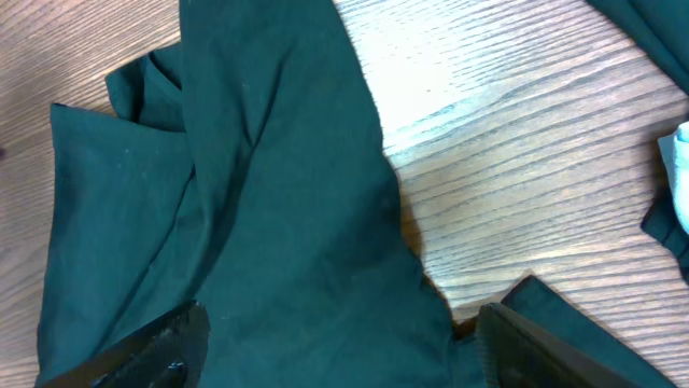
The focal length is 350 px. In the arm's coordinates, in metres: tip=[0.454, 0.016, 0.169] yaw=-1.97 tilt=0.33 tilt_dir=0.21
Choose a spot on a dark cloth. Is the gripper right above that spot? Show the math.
Dark cloth: pixel (654, 21)
Where the gripper would land: (386, 203)
Gap right in the image ≈ 0.154 m
Gap up in the image ≈ 0.119 m
Image right, in the arm's axes = (cos(yaw), sin(yaw)) = (cos(-1.97), sin(-1.97)) = (-0.389, -0.921)
Image up, in the arm's axes = (-sin(yaw), cos(yaw)) = (0.921, -0.389)
Move = gap right × image right + gap up × image up = 0.154 × (-0.389, -0.921) + 0.119 × (0.921, -0.389) = (0.050, -0.188) m
Goal = tip + move = (0.454, 0.016) + (0.050, -0.188) = (0.504, -0.172) m
Distance to move = √(0.050² + (-0.188)²) = 0.195 m
Lined up (within 0.02 m)? 0.195 ≥ 0.02, so no
